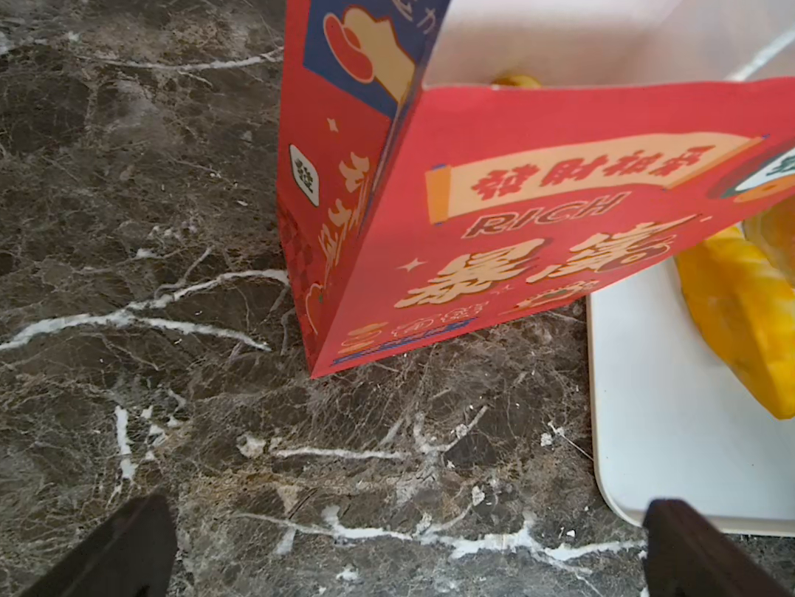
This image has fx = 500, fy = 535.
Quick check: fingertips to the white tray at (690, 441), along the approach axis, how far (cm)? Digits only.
21.1
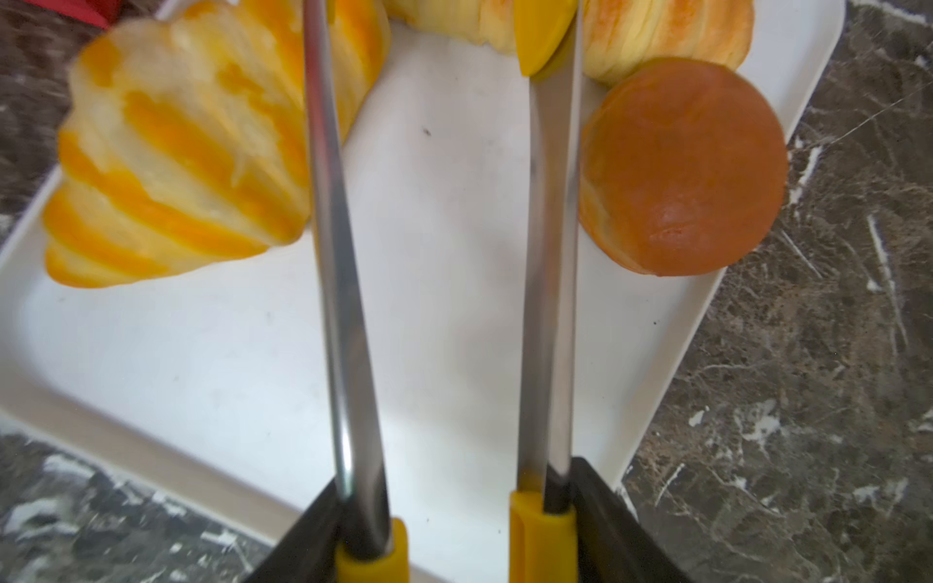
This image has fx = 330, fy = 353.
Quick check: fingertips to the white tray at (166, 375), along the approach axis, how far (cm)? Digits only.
4.7
